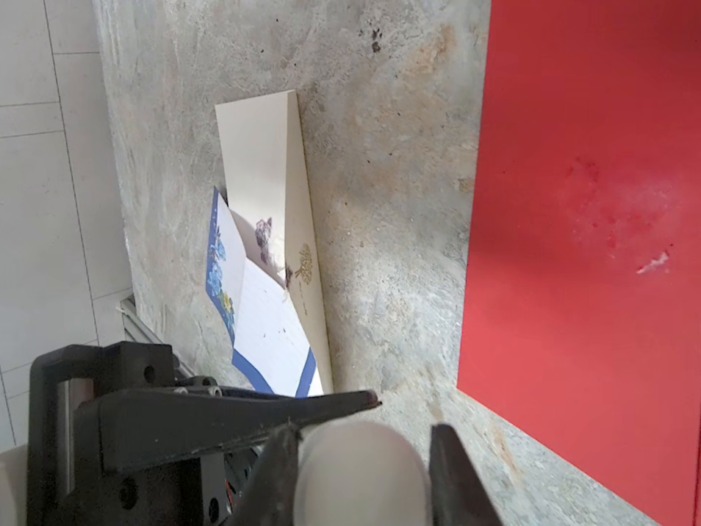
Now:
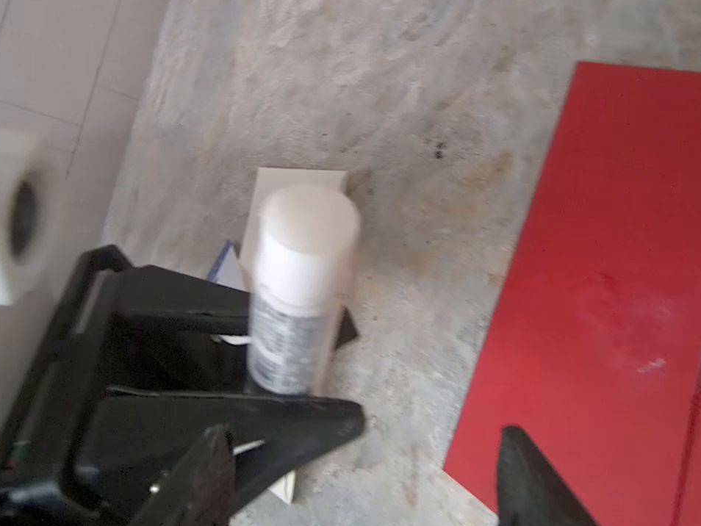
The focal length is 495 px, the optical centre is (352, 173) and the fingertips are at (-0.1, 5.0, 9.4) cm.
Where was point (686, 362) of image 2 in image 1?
[695, 255]
